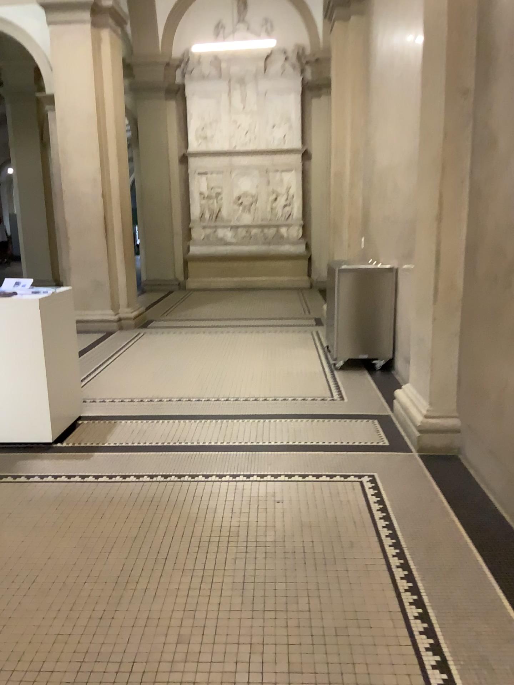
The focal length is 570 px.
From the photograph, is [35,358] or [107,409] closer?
[35,358]

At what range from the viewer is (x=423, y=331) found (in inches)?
146

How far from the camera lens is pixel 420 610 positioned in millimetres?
2133

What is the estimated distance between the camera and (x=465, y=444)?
3.51 meters

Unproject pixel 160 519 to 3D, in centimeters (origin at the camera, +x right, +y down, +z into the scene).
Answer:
(-47, 92, 283)

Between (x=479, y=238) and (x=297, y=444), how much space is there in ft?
5.58

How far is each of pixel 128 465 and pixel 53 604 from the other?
129 centimetres

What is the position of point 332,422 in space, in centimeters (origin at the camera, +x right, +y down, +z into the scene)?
(55, 64, 412)

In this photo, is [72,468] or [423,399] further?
[423,399]

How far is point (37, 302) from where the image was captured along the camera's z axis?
12.1 ft

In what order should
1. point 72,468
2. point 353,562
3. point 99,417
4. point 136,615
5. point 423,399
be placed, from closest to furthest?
point 136,615 → point 353,562 → point 72,468 → point 423,399 → point 99,417

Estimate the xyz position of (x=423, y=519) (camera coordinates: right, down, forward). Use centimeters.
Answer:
(81, 90, 276)

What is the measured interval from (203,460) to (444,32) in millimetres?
2887

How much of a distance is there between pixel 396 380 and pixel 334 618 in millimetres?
2926

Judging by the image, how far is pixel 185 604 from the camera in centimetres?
219

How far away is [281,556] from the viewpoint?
250 centimetres

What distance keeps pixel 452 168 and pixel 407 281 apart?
1.35m

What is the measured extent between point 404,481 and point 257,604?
51.4 inches

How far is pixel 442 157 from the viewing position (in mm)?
3385

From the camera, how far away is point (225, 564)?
244 cm

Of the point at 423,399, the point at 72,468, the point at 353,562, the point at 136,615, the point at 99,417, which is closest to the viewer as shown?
the point at 136,615

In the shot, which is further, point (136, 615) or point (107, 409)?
point (107, 409)

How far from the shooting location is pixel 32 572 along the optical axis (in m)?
2.41
